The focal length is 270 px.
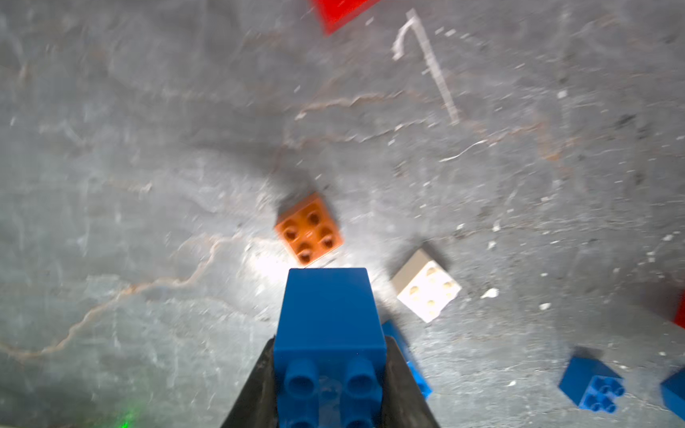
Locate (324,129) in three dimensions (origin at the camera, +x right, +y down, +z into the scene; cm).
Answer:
(-1.1, -4.9, 16.7)

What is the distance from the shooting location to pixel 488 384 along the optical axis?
0.239 meters

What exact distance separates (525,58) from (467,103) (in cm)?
4.4

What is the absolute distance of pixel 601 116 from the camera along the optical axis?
19.3cm

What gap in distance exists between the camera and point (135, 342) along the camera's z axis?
0.183 meters

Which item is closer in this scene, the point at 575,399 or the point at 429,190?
the point at 429,190

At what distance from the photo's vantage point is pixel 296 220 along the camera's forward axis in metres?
0.158

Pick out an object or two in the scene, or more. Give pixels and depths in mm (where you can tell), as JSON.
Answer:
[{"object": "blue brick", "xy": [329, 307]}, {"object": "brown brick", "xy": [310, 229], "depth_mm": 158}]

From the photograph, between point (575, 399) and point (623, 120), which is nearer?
point (623, 120)

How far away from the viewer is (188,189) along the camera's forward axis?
0.534ft

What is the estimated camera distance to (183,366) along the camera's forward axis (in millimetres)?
193

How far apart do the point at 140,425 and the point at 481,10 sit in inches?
13.98

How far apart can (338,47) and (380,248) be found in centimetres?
12.3

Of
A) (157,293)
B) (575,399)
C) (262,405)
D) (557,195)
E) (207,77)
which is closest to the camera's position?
(262,405)

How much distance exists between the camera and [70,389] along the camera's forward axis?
0.606 feet

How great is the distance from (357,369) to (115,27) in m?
0.193

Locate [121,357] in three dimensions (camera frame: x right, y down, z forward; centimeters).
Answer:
(-15.4, 9.4, 18.4)

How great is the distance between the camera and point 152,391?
19.5 centimetres
